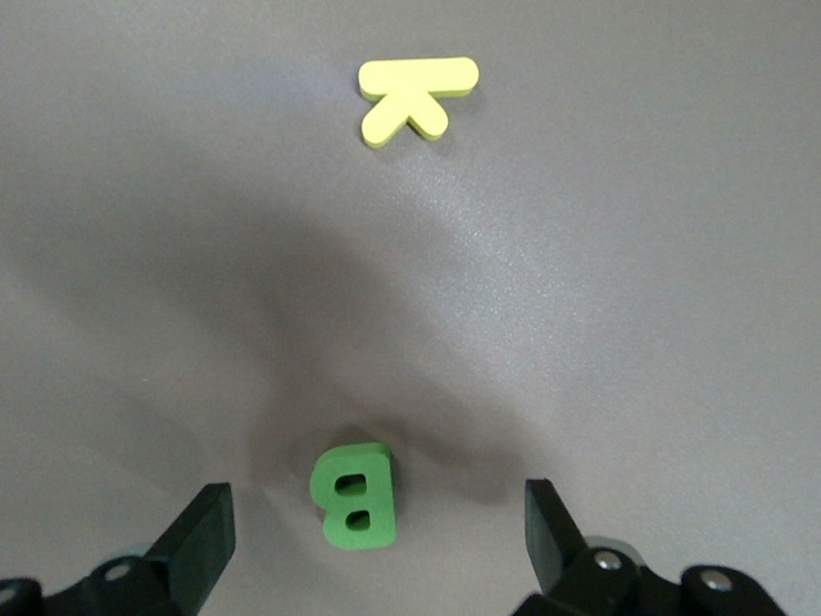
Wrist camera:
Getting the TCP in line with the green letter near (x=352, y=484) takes 0.8 centimetres to the left and 0.8 centimetres up.
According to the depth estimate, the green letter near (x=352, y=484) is 15.2 centimetres from the camera.
